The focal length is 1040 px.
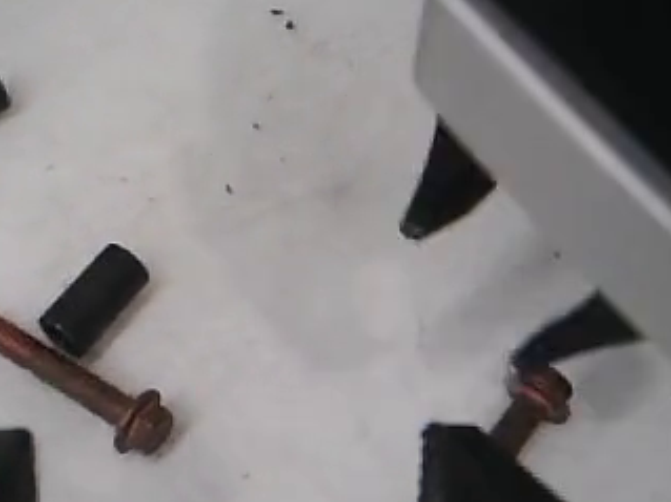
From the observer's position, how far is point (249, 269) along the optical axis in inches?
13.14

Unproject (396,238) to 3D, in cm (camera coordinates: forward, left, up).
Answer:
(34.5, -2.0, 0.4)

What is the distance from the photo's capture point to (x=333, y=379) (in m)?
0.32

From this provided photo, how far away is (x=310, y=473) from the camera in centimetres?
30.1

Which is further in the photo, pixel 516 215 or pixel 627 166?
pixel 516 215

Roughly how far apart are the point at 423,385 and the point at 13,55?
192 millimetres

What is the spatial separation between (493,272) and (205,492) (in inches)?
4.57

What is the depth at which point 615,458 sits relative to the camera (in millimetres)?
312

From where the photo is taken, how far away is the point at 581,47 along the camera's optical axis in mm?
128

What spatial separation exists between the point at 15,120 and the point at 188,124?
0.202 ft

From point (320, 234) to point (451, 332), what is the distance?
0.05 meters

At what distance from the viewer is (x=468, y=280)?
338 millimetres

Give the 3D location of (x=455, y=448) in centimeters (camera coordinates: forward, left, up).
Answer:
(11.0, -1.2, -2.0)

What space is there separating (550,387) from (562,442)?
19 millimetres

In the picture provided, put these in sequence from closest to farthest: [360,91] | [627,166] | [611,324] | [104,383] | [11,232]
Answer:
1. [627,166]
2. [611,324]
3. [104,383]
4. [11,232]
5. [360,91]

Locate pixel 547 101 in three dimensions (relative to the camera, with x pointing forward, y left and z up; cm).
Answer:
(13.0, -2.6, 1.8)

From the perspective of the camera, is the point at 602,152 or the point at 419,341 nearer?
the point at 602,152

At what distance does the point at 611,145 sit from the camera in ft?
0.42

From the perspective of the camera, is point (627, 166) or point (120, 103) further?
point (120, 103)

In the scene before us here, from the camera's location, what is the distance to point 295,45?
386mm

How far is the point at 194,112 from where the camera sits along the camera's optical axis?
0.37m

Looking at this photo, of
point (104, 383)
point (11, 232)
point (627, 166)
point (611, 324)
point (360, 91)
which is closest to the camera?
point (627, 166)
